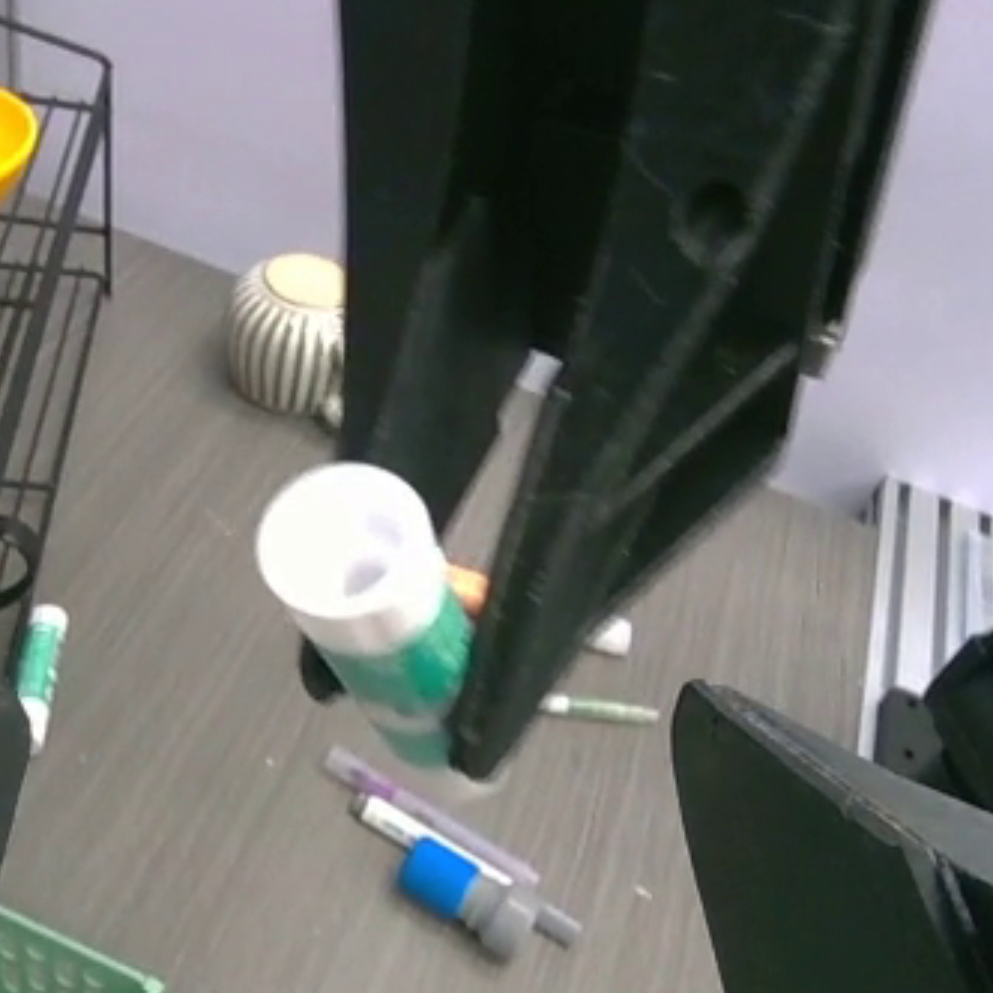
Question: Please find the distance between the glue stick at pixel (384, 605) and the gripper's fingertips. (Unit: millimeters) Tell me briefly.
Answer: The gap is 22 mm.

